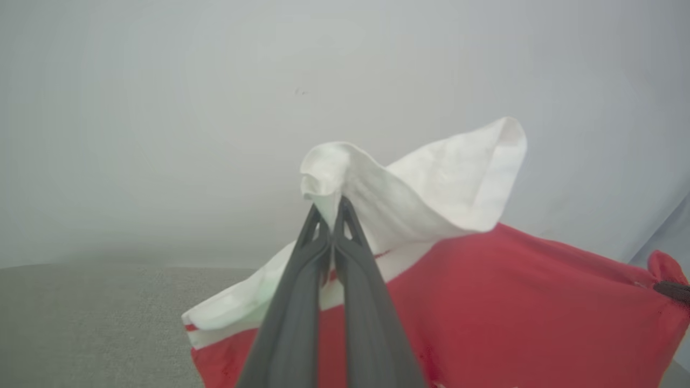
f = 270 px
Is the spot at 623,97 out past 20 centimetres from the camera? Yep
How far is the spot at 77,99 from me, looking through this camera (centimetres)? Roughly 44.6 centimetres.
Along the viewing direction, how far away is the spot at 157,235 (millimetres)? Around 578 millimetres.
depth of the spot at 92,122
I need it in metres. Its depth is about 0.466 metres.
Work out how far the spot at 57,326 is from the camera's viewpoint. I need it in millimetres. Around 253 millimetres.
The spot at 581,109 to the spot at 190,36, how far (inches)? ~30.5 inches
